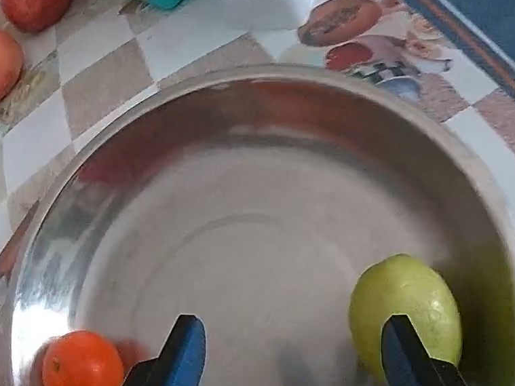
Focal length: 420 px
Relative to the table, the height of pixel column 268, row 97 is twenty-three millimetres.
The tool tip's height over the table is thirty-nine millimetres.
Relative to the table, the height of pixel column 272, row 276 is zero millimetres.
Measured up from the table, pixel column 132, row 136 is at twenty-six millimetres.
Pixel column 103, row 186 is seventeen millimetres above the table.
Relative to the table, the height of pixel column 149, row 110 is thirty-one millimetres.
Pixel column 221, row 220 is zero millimetres above the table.
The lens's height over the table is one hundred seventy millimetres.
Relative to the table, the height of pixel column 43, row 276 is twenty millimetres.
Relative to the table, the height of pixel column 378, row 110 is twenty-nine millimetres.
